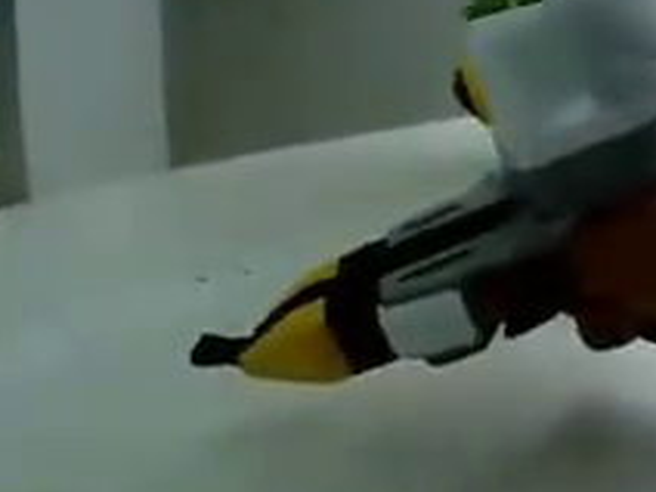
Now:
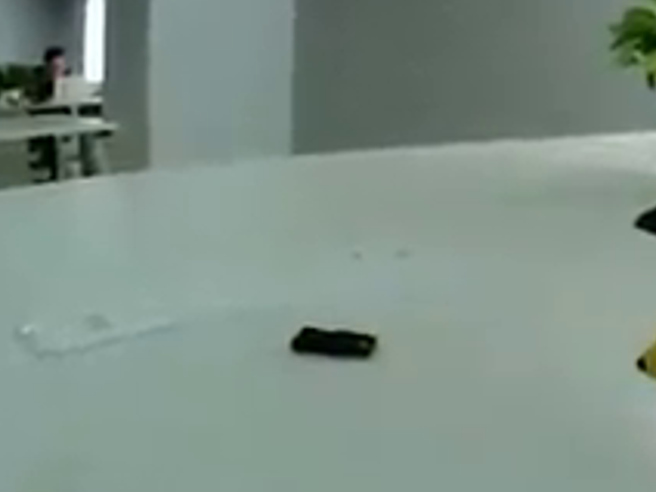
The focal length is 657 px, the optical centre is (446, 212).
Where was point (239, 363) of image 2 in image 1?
[84, 408]
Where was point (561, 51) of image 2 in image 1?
[428, 36]
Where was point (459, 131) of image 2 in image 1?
[333, 126]
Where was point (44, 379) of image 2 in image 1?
out of view
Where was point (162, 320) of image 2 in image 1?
[15, 369]
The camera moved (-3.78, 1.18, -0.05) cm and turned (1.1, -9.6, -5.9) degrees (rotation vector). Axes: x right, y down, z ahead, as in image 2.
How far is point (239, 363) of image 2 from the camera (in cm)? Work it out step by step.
Same point in image 1: (84, 408)
Lens distortion: too large to triangulate
Estimated depth ≈ 29.6 cm
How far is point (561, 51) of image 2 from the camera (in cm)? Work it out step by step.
Same point in image 1: (428, 36)
Lens distortion: small
With the camera's turn undone = (428, 36) rotated by (-1.1, 9.6, 5.9) degrees = (556, 52)
Disparity in x = 556 − 561 = -5 px, too small to triangulate
Estimated depth ≈ 263.6 cm
